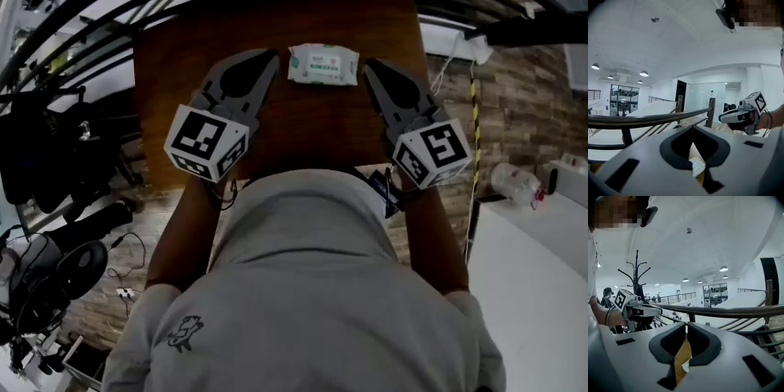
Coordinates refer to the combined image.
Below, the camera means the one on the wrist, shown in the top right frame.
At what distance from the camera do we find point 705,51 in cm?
158.2

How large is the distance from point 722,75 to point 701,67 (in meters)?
2.064

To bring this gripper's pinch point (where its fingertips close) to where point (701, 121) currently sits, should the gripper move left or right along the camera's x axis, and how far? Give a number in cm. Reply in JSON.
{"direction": "right", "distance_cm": 26.5}

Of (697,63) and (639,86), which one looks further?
(639,86)

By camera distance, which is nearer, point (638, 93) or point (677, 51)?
point (677, 51)

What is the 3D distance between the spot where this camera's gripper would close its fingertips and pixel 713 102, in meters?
1.493

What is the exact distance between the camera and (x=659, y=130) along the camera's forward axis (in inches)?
71.05

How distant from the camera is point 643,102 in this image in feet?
18.436

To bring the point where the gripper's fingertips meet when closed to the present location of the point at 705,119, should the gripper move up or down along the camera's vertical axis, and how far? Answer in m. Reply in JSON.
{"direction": "down", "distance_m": 0.413}

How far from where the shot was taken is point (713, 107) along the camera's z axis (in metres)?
1.422

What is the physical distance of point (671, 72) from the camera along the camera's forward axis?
112.10 inches

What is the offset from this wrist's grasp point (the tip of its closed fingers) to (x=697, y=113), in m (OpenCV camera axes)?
(0.148, 0.172, 0.718)

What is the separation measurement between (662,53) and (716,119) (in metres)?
4.850

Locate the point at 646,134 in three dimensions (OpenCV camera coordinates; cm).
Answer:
(-125.1, 112.0, 145.9)

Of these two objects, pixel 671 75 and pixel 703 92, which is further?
pixel 703 92

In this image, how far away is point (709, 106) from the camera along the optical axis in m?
1.475

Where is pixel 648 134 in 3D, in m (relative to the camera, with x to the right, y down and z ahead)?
(-1.207, 1.136, 1.499)

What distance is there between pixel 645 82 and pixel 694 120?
18.628ft

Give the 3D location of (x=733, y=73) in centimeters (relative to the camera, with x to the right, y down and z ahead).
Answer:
(259.1, -135.9, 246.0)

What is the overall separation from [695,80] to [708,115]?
131.89 inches

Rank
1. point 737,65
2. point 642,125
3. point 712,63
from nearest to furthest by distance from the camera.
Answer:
1. point 642,125
2. point 737,65
3. point 712,63

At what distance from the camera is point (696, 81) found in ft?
13.311

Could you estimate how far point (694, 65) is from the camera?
6.157 feet

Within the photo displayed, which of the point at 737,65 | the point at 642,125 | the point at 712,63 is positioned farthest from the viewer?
the point at 712,63

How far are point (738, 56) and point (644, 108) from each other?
2919mm

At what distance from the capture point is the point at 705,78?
358.7 cm

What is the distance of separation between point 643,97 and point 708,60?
22.416ft
